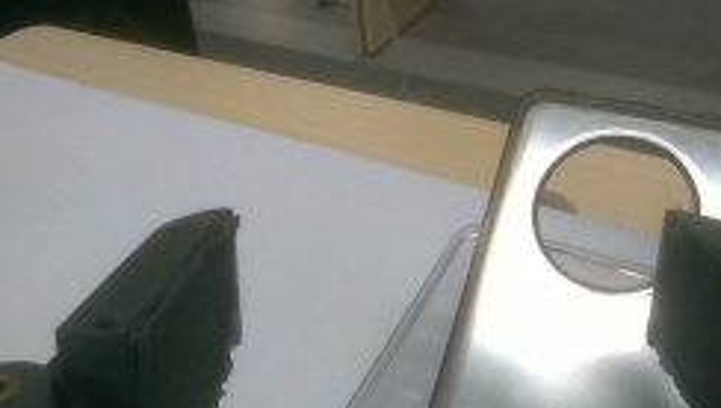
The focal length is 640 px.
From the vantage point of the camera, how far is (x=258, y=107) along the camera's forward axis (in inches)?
19.12

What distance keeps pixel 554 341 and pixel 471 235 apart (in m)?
0.124

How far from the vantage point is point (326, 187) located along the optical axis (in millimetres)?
370

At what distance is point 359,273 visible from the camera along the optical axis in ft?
1.037

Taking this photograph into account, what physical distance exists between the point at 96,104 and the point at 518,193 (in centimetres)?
35.6

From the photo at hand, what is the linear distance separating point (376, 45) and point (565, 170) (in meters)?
1.546

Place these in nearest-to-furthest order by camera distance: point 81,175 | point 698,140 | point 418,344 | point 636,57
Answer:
point 698,140
point 418,344
point 81,175
point 636,57

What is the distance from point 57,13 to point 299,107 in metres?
1.274

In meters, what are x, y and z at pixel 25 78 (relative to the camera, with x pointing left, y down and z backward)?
(0.261, -0.098, -0.511)

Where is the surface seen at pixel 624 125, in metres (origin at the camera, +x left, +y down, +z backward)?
(-0.090, -0.027, -0.215)

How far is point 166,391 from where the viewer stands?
0.073 metres

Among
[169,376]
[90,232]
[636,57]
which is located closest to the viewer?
[169,376]

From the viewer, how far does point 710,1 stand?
2001mm

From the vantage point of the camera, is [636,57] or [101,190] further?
[636,57]

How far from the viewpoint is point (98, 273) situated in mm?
334

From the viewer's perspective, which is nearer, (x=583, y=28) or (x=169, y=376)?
(x=169, y=376)

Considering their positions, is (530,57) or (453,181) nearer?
(453,181)

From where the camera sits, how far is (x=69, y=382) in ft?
0.223

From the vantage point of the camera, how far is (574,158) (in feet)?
1.311

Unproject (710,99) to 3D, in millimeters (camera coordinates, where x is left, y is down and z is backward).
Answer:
(-886, -266, -1578)

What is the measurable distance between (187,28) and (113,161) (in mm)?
1152

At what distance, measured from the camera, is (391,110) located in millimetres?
465

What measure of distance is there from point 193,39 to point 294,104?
1115 mm
